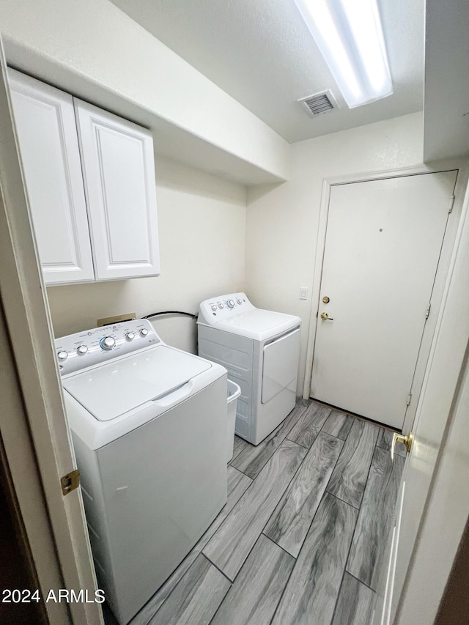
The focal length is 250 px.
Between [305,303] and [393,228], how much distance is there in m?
0.93

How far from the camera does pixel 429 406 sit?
632mm

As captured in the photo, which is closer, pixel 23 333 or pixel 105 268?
pixel 23 333

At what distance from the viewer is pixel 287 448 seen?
1.95 metres

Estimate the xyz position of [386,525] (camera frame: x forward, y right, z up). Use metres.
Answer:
(1.40, 0.86, -1.21)

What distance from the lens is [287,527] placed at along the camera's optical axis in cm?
140

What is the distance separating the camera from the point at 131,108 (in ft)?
3.80

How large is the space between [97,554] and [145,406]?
0.64m

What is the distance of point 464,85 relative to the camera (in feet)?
2.97

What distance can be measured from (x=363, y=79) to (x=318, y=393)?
2.41 metres

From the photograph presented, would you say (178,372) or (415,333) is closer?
(178,372)

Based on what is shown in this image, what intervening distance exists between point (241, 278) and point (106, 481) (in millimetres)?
2177

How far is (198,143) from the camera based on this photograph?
151 cm

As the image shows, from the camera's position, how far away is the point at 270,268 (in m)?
2.57

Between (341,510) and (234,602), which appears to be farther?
(341,510)

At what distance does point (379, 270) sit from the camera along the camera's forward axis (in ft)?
6.62

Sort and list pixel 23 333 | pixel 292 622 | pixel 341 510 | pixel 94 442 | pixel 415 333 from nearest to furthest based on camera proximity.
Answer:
1. pixel 23 333
2. pixel 94 442
3. pixel 292 622
4. pixel 341 510
5. pixel 415 333

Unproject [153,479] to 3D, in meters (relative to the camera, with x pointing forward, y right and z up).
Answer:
(1.00, -0.33, -0.68)

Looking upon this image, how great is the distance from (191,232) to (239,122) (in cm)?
83

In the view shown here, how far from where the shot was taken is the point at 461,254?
708 mm

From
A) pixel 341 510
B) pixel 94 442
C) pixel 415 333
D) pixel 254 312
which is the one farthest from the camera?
pixel 254 312

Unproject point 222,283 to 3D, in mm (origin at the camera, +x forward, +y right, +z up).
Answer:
(2473, -121, 285)

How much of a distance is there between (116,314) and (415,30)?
212cm
